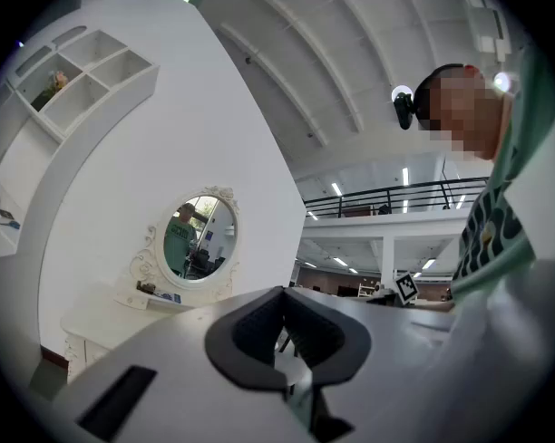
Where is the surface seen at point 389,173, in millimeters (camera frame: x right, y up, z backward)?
(4470, 1919, -4369)

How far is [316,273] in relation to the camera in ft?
20.617

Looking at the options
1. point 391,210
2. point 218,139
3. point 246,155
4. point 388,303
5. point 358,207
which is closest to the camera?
point 388,303

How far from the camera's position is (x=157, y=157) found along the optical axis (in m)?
0.626

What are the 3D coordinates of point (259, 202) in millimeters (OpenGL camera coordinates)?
(-157, 170, -1197)

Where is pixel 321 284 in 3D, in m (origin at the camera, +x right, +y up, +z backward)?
(2.187, -3.136, -6.301)

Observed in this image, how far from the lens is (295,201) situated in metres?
1.623

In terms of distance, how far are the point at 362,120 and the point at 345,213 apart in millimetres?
3655

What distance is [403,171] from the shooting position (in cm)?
402.7

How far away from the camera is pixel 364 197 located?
3570mm

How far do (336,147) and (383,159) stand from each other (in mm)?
1858

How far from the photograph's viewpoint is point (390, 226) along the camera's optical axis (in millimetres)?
2403

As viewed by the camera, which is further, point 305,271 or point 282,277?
point 305,271

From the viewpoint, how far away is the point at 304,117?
4216 mm

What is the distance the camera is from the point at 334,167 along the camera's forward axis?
4767 mm

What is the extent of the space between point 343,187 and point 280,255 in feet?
18.419

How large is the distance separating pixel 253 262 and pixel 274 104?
5651 mm

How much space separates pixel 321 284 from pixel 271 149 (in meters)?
6.696

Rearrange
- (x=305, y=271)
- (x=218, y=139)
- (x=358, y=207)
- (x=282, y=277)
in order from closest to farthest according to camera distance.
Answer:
(x=218, y=139) < (x=282, y=277) < (x=358, y=207) < (x=305, y=271)

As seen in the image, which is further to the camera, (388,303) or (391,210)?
(391,210)

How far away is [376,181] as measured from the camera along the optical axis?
489.1cm

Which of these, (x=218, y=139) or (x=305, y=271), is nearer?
(x=218, y=139)

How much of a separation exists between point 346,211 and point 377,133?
11.313ft
